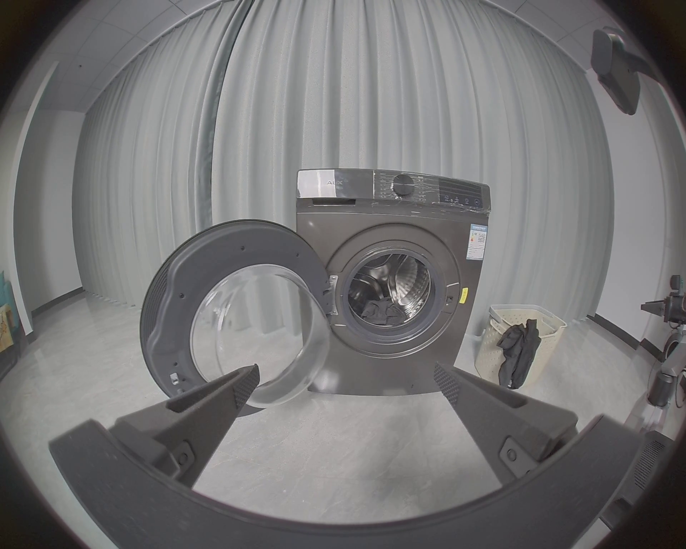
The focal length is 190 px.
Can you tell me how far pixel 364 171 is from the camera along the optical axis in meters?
0.477

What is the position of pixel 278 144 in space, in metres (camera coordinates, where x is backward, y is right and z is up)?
(-0.817, -0.334, 0.672)

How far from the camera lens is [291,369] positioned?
1.478 feet

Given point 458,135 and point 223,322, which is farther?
point 458,135

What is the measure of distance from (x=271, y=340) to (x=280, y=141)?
945 mm

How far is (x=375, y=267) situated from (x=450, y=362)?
51.8 cm

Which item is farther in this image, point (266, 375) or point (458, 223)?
point (458, 223)

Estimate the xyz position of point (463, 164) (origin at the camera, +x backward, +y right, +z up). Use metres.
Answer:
(-0.824, 0.669, 0.605)

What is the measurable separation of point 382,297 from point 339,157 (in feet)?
2.575

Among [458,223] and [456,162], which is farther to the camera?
[456,162]

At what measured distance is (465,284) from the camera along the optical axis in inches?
21.47

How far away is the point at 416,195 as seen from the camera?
1.557 ft

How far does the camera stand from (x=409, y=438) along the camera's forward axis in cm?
50.7

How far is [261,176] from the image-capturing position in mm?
891

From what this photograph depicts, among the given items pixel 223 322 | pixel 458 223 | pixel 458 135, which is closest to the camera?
pixel 223 322

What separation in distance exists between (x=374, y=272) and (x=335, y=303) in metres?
0.333

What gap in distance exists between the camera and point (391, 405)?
0.659 meters

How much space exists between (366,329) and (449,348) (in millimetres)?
337

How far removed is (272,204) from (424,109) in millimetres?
1010

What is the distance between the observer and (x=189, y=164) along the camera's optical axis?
0.828m

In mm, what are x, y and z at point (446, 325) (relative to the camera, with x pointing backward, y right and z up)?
(-591, 366, -183)

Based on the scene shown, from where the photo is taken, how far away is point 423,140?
2.748 ft

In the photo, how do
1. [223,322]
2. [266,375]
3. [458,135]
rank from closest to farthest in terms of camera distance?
1. [223,322]
2. [266,375]
3. [458,135]
